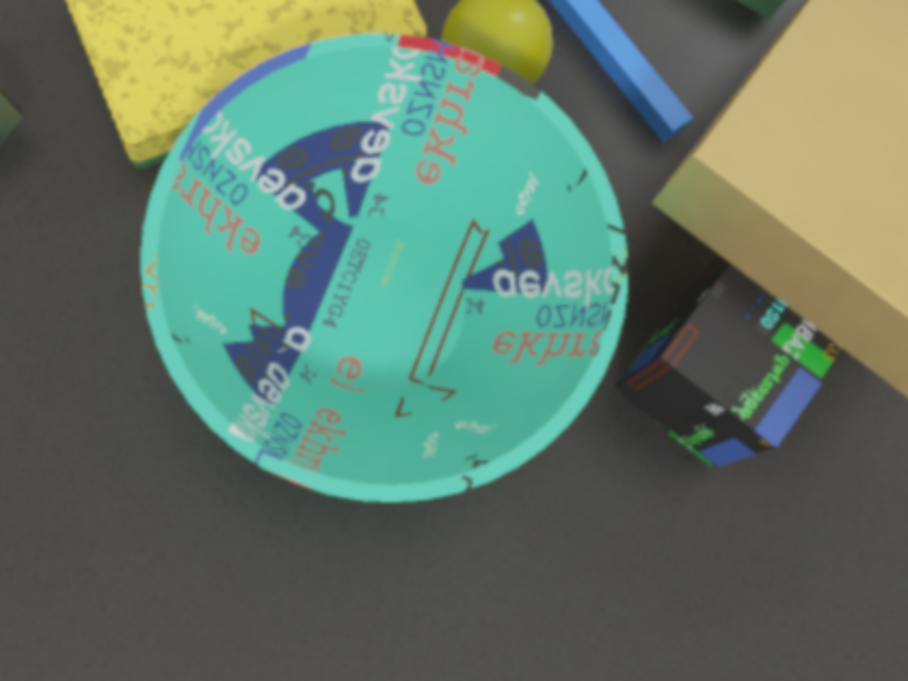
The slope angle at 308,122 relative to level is 57 deg.
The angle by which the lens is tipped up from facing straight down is 15 deg.
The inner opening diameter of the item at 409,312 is 13.9 cm.
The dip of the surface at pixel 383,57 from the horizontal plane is 66 deg.
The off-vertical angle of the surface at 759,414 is 89 deg.
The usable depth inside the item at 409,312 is 5.7 cm.
